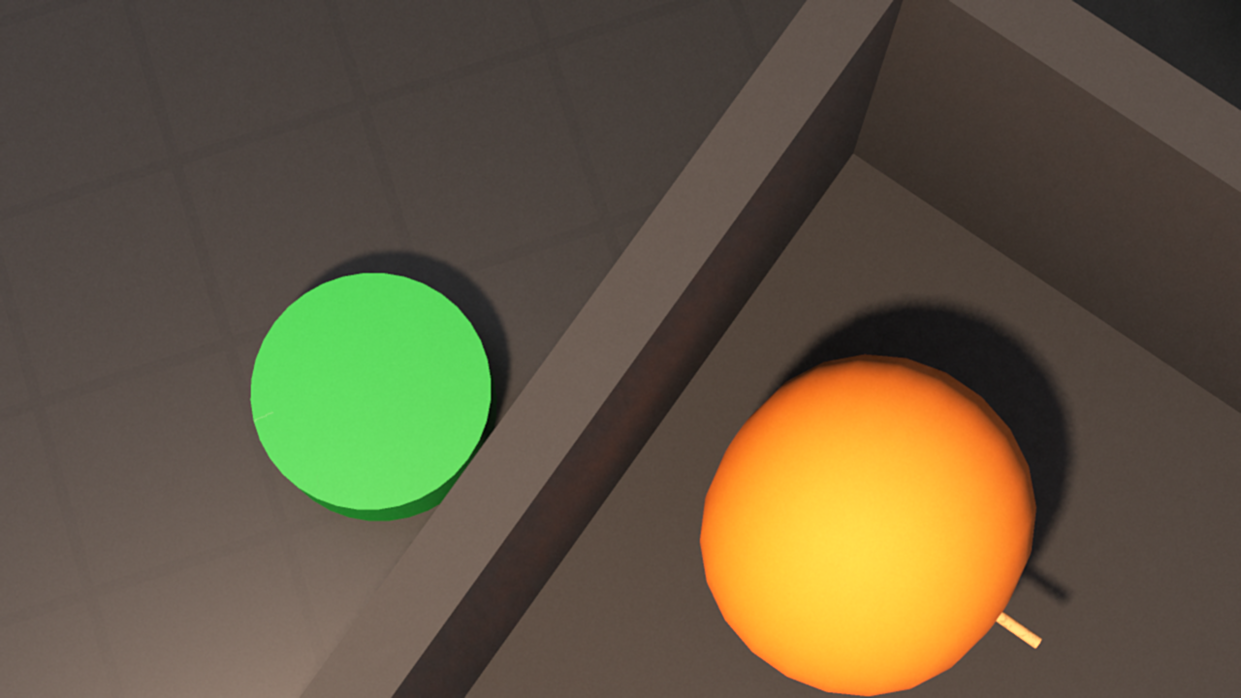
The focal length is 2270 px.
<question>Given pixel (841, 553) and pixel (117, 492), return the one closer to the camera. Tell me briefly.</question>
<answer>Closer: pixel (841, 553)</answer>
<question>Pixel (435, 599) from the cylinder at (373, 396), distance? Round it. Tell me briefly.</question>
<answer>Straight line: 5 inches.</answer>
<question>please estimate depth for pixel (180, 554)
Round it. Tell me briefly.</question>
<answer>Approximately 20 inches.</answer>
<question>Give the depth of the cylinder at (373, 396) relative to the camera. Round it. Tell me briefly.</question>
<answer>Roughly 20 inches from the viewpoint.</answer>
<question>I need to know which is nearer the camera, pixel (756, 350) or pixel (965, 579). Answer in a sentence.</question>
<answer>Pretty sure it's pixel (965, 579).</answer>
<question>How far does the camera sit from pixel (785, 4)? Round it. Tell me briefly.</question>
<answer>Around 21 inches.</answer>
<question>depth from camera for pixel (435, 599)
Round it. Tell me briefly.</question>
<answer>Depth: 16 inches.</answer>
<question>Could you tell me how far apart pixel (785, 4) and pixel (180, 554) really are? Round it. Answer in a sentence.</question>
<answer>They're about 8 inches apart.</answer>
